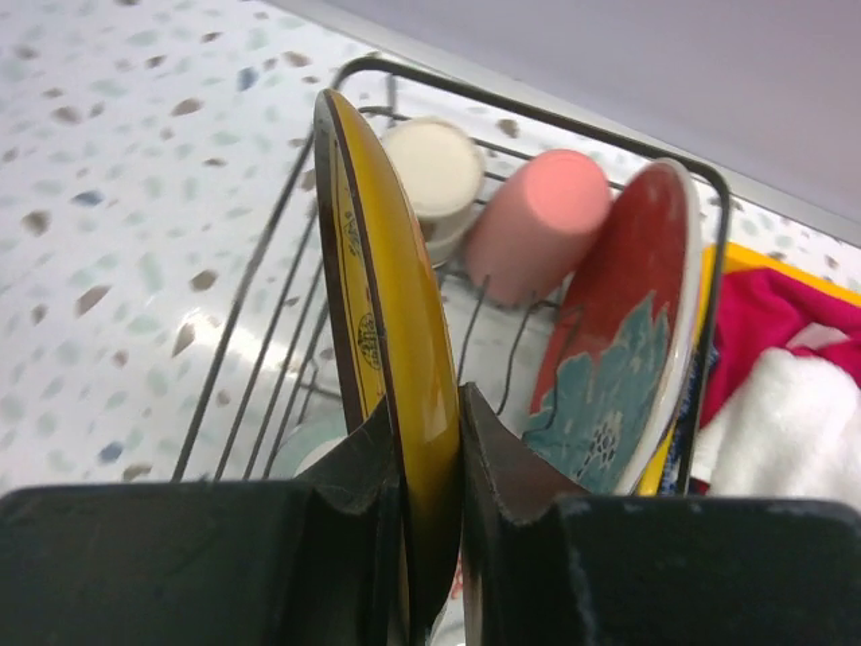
If the robot turned its wrist camera as little as possible so that the teal flower at (618,345) just slipped out of view, would it turn left or right? left
After turning the picture upside down, would the pink cup end up nearer the top edge than the teal flower at (618,345)? no
